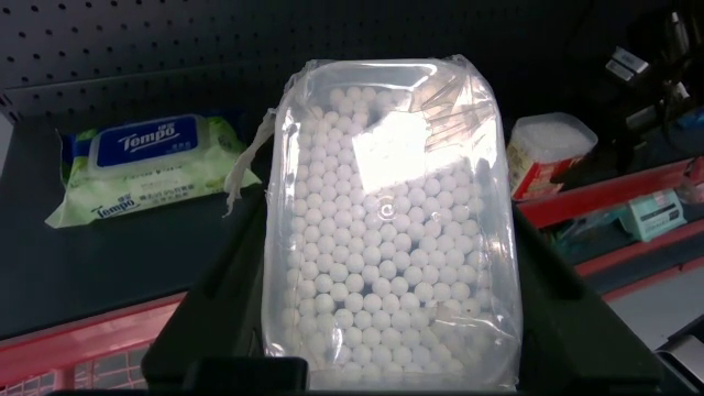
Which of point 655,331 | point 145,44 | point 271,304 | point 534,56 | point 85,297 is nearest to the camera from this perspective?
point 271,304

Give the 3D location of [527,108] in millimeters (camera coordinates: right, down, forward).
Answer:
(281, -154, 577)

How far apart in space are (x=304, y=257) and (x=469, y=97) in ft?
0.221

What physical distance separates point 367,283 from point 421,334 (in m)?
0.019

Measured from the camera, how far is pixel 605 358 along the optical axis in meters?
0.072

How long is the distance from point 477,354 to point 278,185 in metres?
0.069

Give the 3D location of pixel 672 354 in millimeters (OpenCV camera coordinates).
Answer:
(406, 189, 457)

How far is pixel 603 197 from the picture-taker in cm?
49.7

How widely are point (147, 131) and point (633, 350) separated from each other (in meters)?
0.433

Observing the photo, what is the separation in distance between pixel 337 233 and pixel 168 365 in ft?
0.159

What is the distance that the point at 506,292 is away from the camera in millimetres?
92

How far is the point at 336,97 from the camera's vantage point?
110 mm

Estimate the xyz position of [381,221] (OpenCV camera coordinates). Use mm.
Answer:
(8, 5, 100)

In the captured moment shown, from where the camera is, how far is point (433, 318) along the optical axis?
0.303ft

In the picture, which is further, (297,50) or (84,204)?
(297,50)

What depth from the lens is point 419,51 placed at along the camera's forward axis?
586 millimetres

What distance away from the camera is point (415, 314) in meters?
0.093

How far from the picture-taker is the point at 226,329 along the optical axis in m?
0.079

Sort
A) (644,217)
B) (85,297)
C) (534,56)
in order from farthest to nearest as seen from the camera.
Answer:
(644,217) > (534,56) > (85,297)

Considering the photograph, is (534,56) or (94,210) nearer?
(94,210)

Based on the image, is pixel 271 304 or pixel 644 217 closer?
pixel 271 304

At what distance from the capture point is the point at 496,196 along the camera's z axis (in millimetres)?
100

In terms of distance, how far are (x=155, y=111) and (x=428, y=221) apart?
0.513 metres
